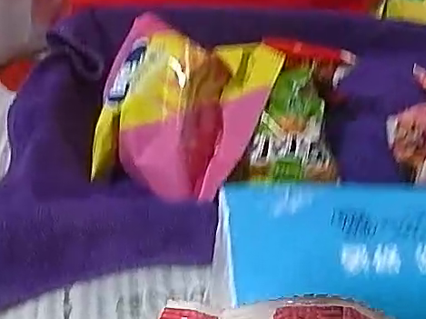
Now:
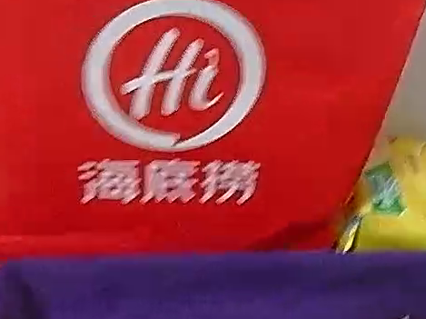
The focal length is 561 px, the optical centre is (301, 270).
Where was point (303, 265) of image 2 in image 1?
[341, 18]
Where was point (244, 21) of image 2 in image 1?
out of view
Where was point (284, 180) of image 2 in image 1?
out of view
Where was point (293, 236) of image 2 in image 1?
out of view
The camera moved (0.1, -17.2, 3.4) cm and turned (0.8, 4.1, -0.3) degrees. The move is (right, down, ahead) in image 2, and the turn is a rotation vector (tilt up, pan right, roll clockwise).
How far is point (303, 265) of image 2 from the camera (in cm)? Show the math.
Same point in image 1: (341, 18)
Lens distortion: too large to triangulate
Estimated depth ≈ 35.1 cm
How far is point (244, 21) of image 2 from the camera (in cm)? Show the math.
Same point in image 1: out of view, so can't triangulate
Estimated depth ≈ 22.9 cm
